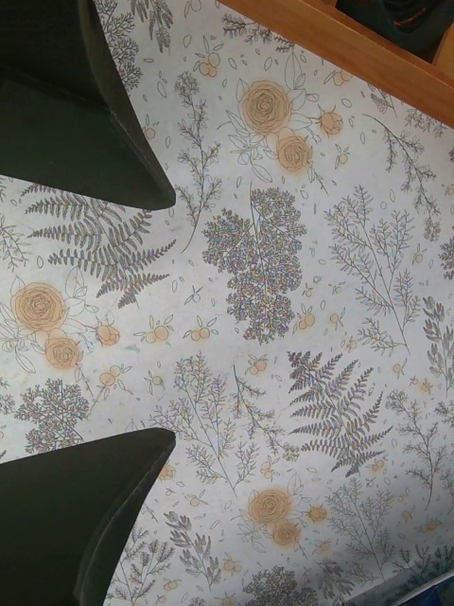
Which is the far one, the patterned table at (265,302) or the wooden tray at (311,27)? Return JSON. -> {"answer": "patterned table"}
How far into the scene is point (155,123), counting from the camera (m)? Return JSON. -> {"answer_m": 0.311}
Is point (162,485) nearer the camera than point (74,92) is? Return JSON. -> {"answer": false}
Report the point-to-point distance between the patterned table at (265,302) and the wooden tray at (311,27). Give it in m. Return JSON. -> {"answer_m": 0.203}
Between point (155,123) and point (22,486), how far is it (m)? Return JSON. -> {"answer_m": 0.279}
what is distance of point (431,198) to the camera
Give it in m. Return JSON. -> {"answer_m": 0.368}
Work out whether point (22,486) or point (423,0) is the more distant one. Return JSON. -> {"answer": "point (423,0)"}
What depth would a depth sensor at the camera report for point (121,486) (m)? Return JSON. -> {"answer_m": 0.094}
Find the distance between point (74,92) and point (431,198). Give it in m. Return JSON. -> {"answer_m": 0.364}
